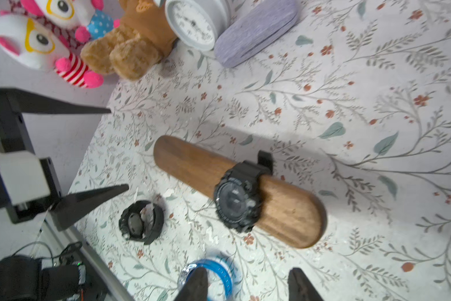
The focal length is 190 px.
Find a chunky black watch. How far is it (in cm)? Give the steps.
Location: (237, 198)
Edges: (219, 182), (260, 194)
Size in pixels = sqrt((260 - 219)^2 + (194 - 182)^2) = 43 px
Physical size: about 4.2 cm
Distance = focal length * physical size / size in pixels = 190 * 4.2 / 43 = 18.6 cm
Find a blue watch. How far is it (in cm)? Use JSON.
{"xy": [214, 264], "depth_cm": 27.3}
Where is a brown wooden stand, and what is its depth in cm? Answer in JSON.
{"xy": [293, 219], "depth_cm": 17.4}
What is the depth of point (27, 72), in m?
0.491
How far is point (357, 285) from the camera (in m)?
0.208
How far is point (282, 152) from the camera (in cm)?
28.5
